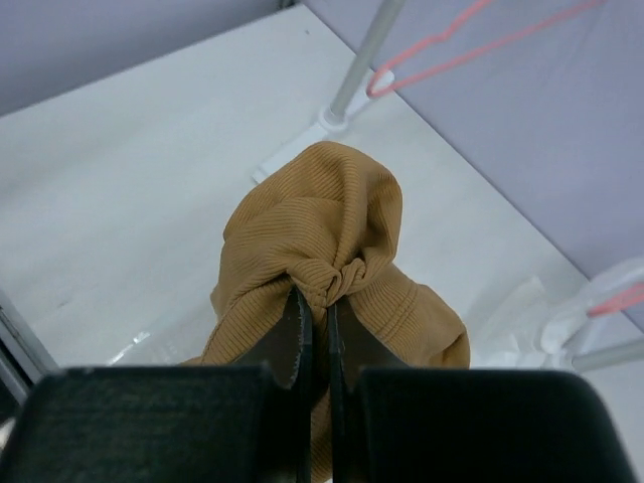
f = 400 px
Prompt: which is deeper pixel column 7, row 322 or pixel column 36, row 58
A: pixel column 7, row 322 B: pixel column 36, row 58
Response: B

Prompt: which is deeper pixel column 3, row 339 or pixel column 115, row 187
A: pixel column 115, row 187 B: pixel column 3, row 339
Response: A

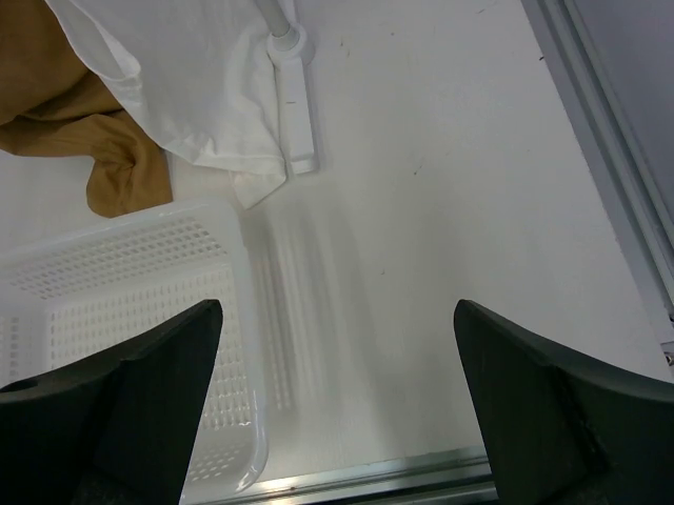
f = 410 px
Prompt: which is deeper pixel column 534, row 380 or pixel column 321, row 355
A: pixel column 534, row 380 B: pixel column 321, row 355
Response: B

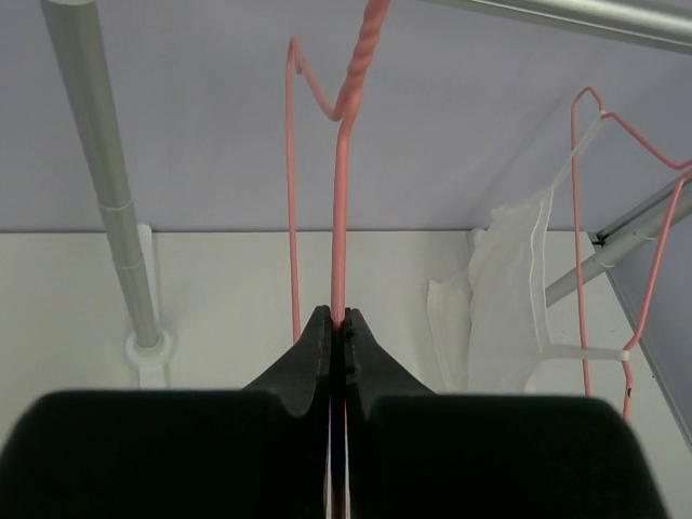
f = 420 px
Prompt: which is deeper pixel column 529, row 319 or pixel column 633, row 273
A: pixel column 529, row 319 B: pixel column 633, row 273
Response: B

